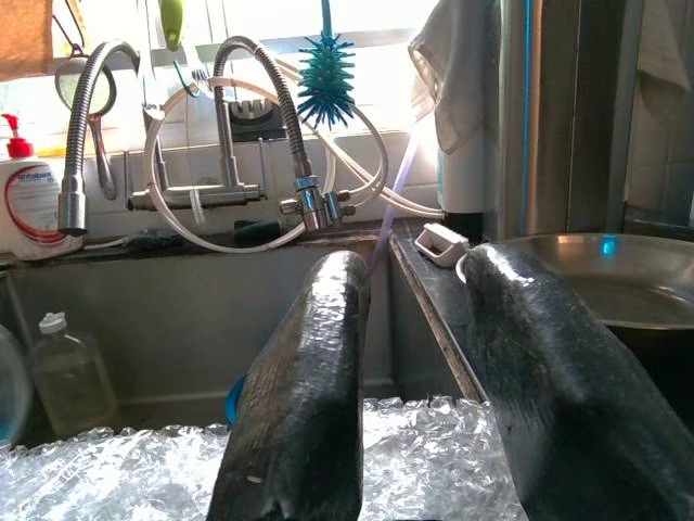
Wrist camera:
**Question:** Camera-wise, the spot at column 60, row 370 or the spot at column 439, row 405, which is closer?
**Answer:** spot at column 439, row 405

**Question:** does the spot at column 471, row 153 sit closer to the lens than the spot at column 46, row 429 does
Write 1 for yes and 0 for no.
**Answer:** 1

**Question:** Judging from the image, how far is the spot at column 418, row 407 from the spot at column 644, row 274 in centimetres? Leave out the unit.
**Answer:** 24.4

**Question:** nearer the camera? the spot at column 644, row 274 or the spot at column 293, row 21
**Answer:** spot at column 644, row 274

**Question:** distance camera the spot at column 418, row 407
(Unit: centimetres) Leave out the unit.
**Answer:** 16.2

**Question:** In three-dimensional space, how far apart are the spot at column 46, row 429 and the spot at column 439, row 405 in centimetres? Leave out the unit.
**Answer:** 62.4

**Question:** Say how far the spot at column 293, row 21 is from the spot at column 60, row 370. (Unit: centimetres) Leave out the unit.
**Answer:** 56.0

